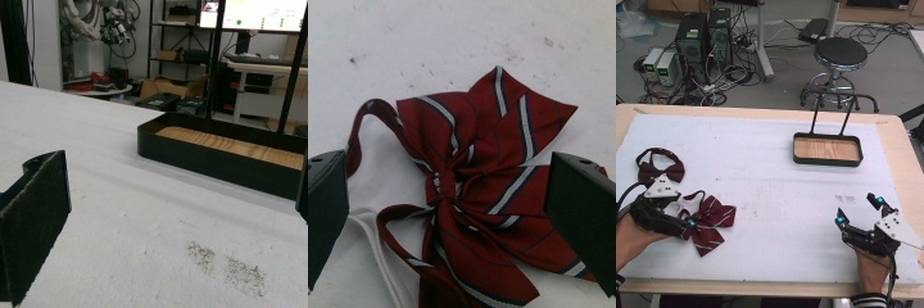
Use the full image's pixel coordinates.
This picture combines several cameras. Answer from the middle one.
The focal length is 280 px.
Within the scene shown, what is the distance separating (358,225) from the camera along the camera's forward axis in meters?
0.146

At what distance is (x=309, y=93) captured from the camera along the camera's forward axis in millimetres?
180

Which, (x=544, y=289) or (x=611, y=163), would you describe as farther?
(x=611, y=163)

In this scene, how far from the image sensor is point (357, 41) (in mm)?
203

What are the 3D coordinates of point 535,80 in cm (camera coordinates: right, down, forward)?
(5.0, -5.1, 20.2)

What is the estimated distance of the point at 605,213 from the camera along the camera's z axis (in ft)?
0.260

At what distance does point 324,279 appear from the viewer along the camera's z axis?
0.133 m

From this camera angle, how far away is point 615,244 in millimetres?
76

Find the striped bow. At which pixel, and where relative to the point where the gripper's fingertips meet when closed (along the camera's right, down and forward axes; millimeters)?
(468,186), offset (11, 10, 40)

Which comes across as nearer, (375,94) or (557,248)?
(557,248)

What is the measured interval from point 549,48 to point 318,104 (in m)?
0.171

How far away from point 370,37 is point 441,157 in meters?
0.123

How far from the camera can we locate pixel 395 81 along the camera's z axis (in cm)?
19.1

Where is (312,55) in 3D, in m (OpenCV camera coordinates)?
(-0.112, -0.074, 0.194)

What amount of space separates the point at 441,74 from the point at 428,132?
0.192 feet

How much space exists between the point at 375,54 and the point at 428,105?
0.070m

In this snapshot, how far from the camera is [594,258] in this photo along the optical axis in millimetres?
83
